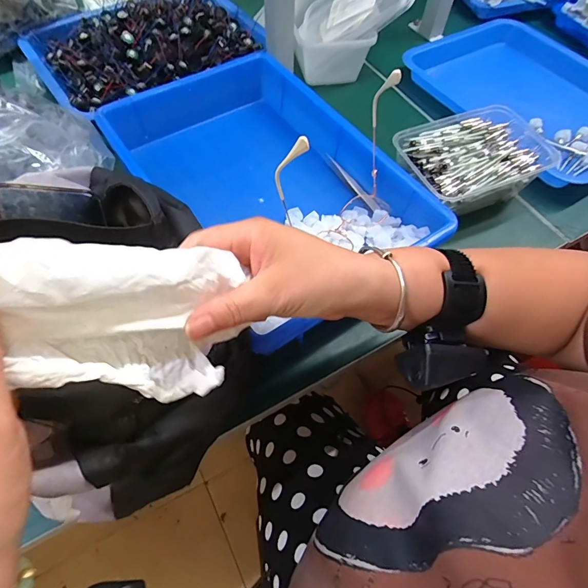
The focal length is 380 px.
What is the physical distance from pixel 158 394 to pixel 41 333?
0.074 m

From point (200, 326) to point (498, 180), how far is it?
0.381 m

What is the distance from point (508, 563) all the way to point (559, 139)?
0.550 meters

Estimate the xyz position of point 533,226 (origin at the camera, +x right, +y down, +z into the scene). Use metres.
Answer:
(0.294, -0.083, 0.463)

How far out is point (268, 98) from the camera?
551 mm

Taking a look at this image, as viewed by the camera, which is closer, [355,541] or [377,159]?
[355,541]

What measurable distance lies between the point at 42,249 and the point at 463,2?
0.859m

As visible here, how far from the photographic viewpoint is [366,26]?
0.536 metres

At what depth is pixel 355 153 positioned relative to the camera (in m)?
0.451

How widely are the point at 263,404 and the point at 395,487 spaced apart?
142mm

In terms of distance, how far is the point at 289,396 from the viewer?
1.180ft

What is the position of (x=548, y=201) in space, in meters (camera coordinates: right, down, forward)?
(0.321, -0.116, 0.476)

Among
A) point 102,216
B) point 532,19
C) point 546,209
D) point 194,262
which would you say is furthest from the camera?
point 532,19

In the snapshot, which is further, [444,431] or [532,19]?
[532,19]

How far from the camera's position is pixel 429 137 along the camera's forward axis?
17.56 inches

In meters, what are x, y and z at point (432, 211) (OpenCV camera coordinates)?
(0.144, -0.085, 0.392)

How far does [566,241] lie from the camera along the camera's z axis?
17.64 inches

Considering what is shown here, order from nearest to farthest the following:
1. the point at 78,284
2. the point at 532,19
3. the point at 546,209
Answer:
the point at 78,284 < the point at 546,209 < the point at 532,19

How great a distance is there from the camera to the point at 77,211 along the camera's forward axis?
292 mm

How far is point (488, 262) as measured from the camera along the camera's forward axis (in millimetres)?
281

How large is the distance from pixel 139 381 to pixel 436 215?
320 mm

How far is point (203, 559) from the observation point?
2.927 feet

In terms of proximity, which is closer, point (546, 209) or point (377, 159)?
point (377, 159)
